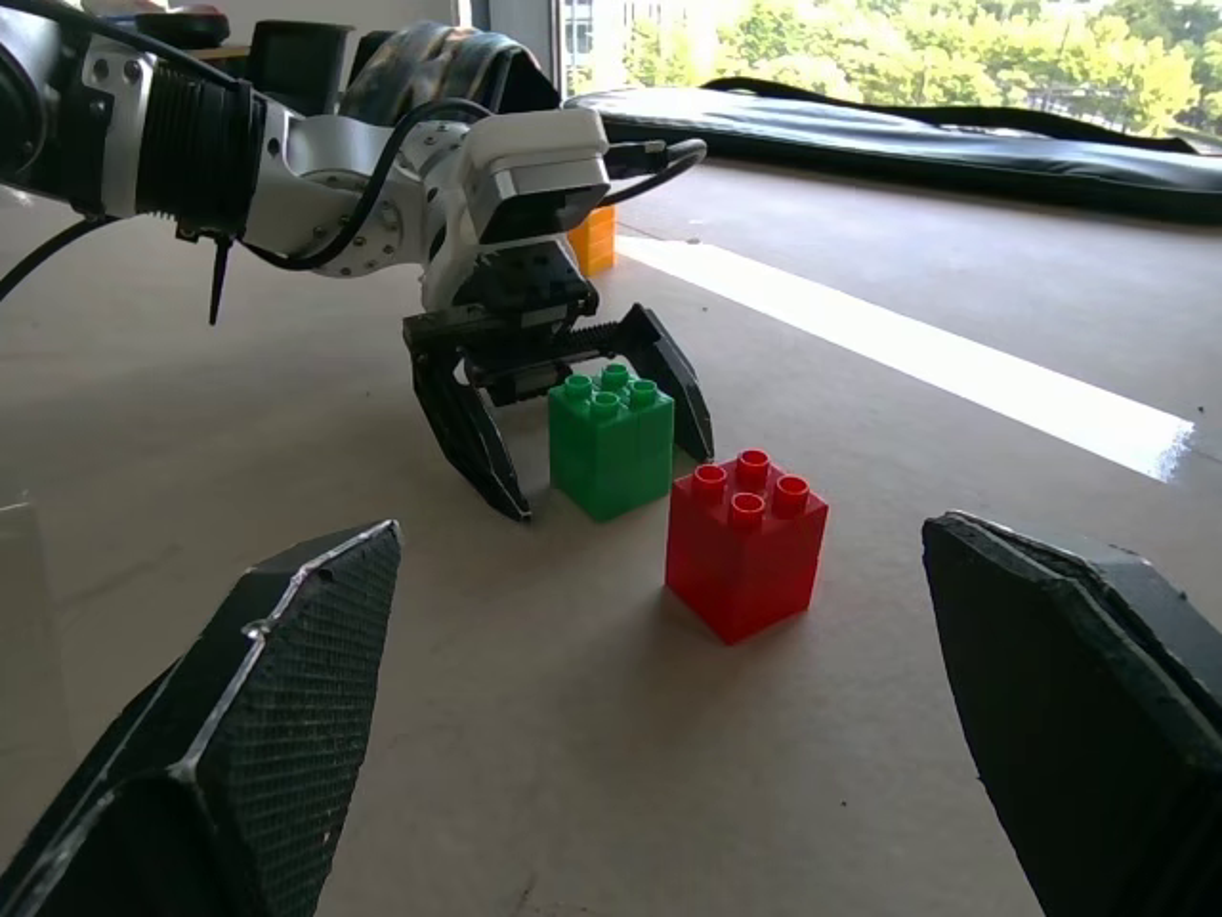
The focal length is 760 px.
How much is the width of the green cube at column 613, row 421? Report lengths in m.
0.04m
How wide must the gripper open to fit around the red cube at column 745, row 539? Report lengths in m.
0.04m
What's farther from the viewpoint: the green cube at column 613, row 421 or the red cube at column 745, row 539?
the green cube
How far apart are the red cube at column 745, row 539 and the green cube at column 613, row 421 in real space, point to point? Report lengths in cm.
7cm
